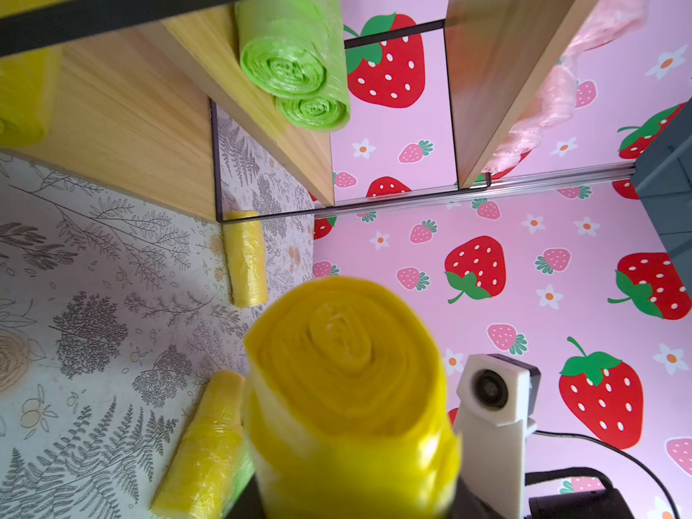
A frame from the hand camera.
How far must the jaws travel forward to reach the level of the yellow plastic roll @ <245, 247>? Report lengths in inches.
12.5

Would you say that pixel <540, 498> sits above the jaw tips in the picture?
no

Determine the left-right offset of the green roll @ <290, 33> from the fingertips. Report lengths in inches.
left 1.4

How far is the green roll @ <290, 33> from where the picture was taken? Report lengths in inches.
5.9

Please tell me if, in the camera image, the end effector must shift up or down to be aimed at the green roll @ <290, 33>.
up

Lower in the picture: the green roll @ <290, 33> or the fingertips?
the fingertips

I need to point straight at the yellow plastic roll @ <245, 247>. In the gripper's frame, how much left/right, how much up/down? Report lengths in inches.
left 6.4, down 2.8

